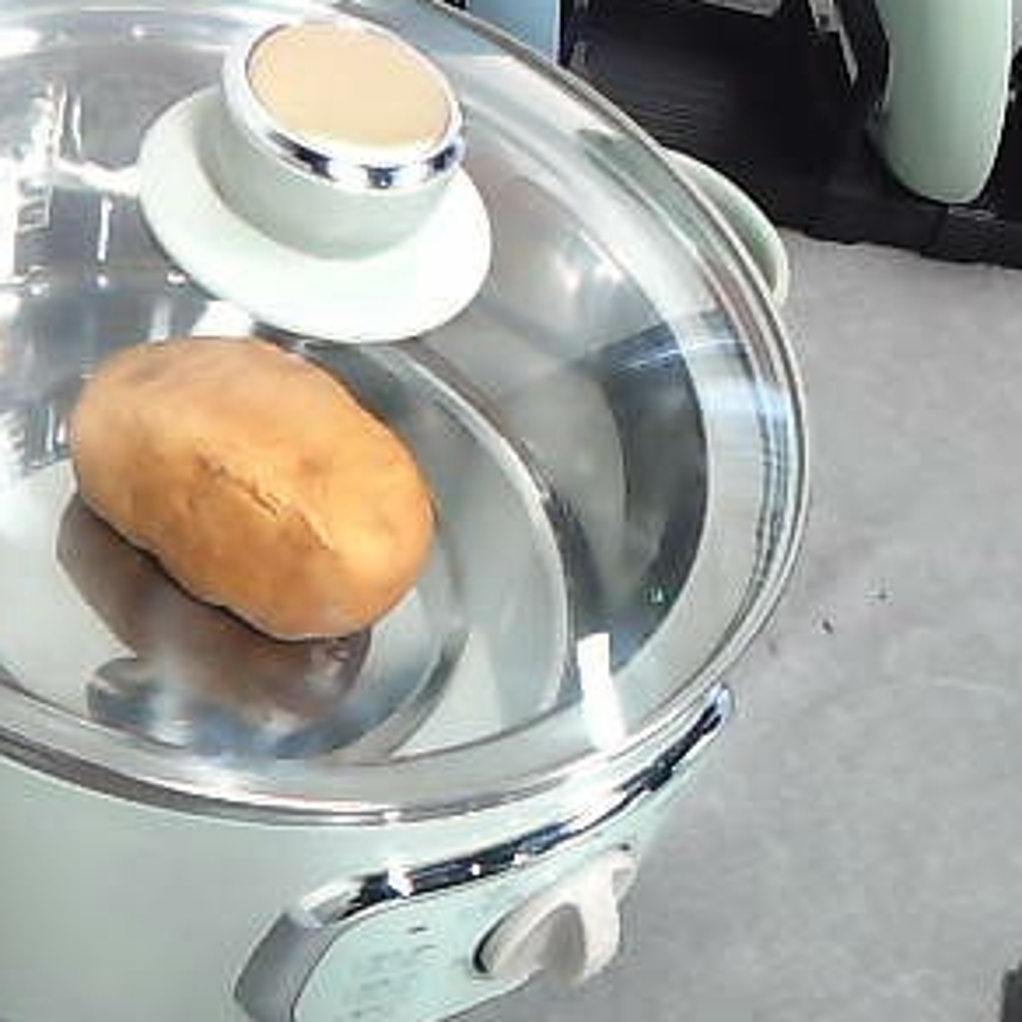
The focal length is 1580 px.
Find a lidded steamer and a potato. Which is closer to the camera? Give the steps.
Lidded steamer: pixel (106, 848), depth ≈ 28.3 cm
Potato: pixel (253, 488), depth ≈ 36.3 cm
Comparison: 28.3 < 36.3
Closer to the camera: lidded steamer
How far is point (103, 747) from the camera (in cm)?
27.1
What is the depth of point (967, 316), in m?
0.655
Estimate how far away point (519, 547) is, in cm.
45.3
